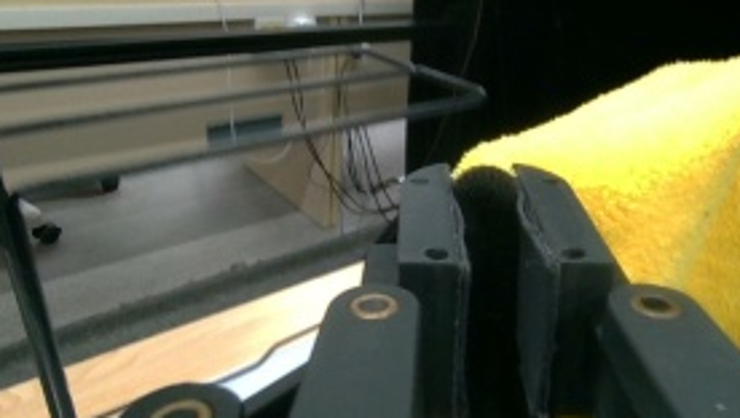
The spot at pixel [76, 218] is at a depth of 1.8 m.
Of the spot at pixel [111, 100] and the spot at pixel [481, 207], the one nearer the lens is the spot at pixel [481, 207].
The photo places the spot at pixel [97, 12] at a depth of 1.2 m.
By my estimate, the spot at pixel [427, 159] is 1.6 m from the camera.
